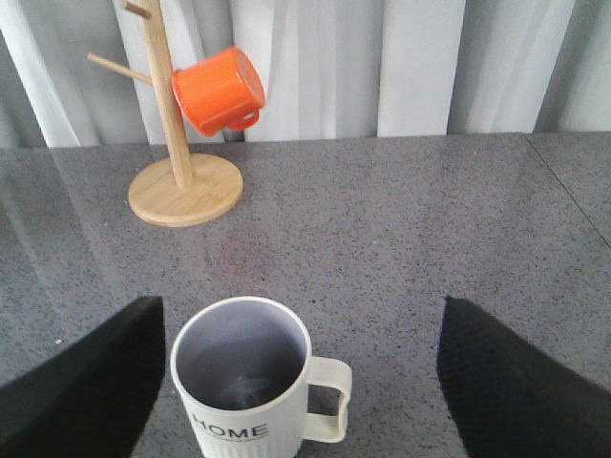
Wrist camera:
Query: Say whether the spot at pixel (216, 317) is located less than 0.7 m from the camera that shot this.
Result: yes
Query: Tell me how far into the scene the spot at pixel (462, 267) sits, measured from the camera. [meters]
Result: 0.463 m
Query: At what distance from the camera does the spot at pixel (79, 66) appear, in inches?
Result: 23.8 in
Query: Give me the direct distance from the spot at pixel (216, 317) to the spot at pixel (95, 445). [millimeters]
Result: 226 mm
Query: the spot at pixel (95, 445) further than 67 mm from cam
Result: yes
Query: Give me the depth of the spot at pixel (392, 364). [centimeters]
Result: 38.3 cm
